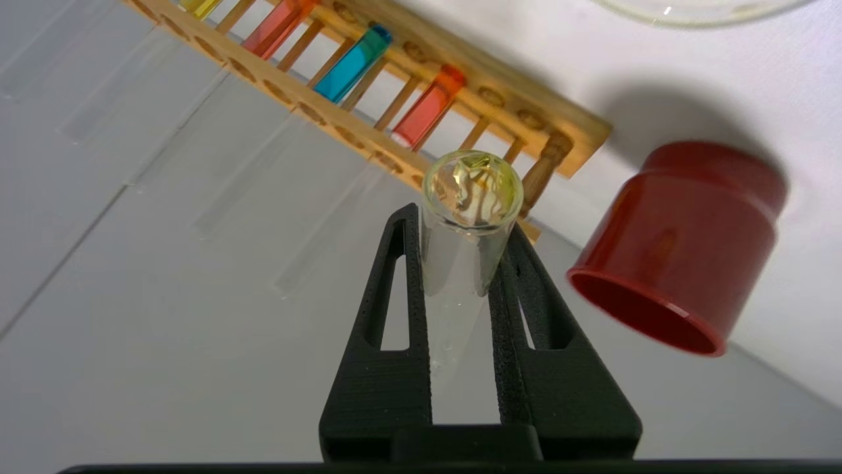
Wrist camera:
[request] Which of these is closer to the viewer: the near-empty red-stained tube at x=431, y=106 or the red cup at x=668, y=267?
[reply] the red cup
